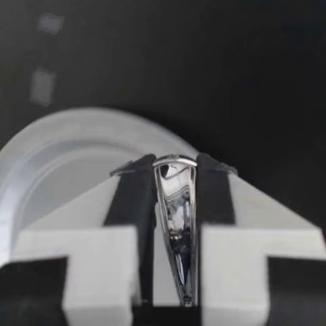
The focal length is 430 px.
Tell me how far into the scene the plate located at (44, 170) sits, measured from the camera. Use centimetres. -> 33.6
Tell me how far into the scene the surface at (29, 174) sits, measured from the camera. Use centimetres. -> 34.1
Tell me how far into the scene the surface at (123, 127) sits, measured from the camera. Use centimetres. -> 28.5
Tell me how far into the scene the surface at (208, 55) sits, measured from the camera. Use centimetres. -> 26.1
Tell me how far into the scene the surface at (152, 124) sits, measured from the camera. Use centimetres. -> 27.2
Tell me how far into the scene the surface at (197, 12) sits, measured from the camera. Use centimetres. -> 26.0
